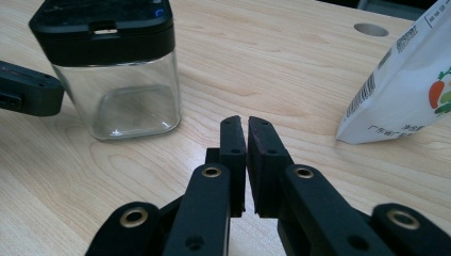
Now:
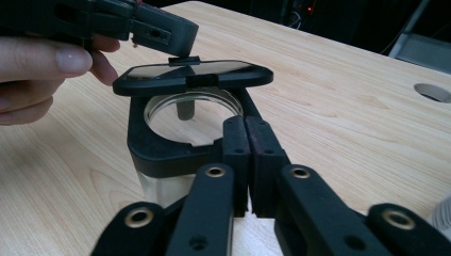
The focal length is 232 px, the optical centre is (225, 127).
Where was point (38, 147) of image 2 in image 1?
out of view
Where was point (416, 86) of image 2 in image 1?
[356, 26]
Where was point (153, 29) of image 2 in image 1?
moved
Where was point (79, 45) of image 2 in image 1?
out of view
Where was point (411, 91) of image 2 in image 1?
[350, 29]
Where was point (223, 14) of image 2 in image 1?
out of view
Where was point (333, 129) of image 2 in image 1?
[275, 60]
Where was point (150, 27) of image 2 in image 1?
moved
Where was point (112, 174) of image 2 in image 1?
hidden
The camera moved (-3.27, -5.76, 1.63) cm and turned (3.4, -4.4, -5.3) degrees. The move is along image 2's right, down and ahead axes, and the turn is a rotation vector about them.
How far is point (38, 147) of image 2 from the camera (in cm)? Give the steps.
In image 1: out of view, so can't triangulate
Depth ≈ 21.3 cm
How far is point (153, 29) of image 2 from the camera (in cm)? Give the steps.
In image 1: it moved, so can't triangulate
Depth ≈ 14.6 cm
